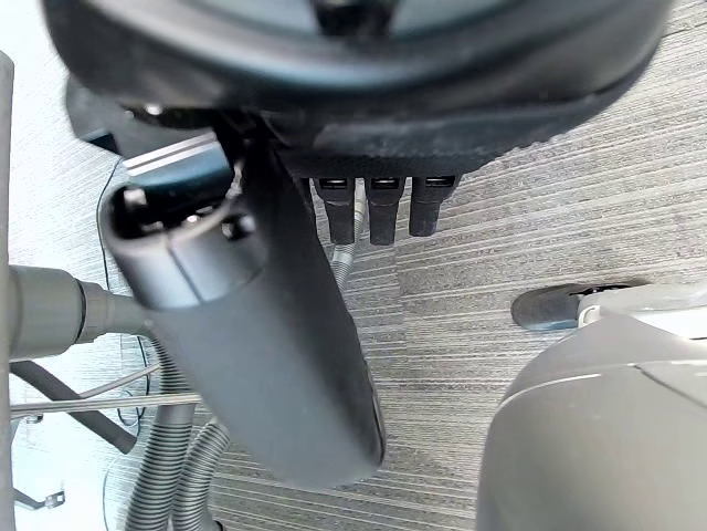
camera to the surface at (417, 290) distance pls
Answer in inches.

25.8 inches.

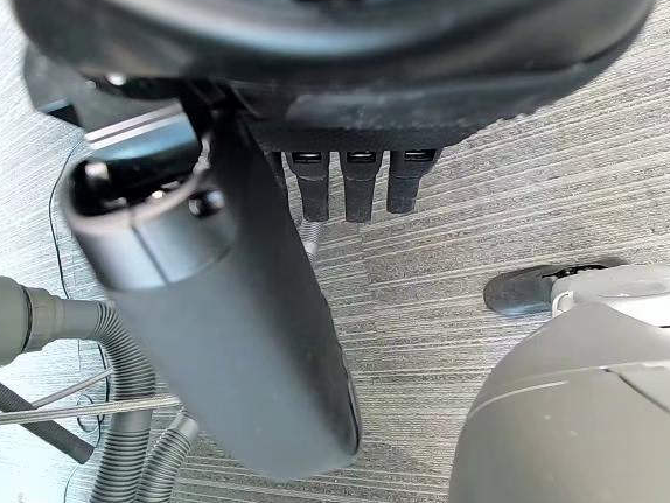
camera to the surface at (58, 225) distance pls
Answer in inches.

42.1 inches.

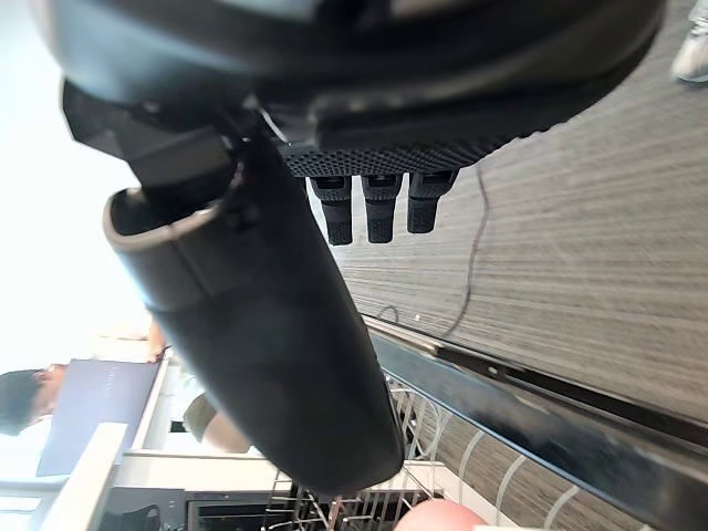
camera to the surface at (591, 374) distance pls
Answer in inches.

7.2 inches.

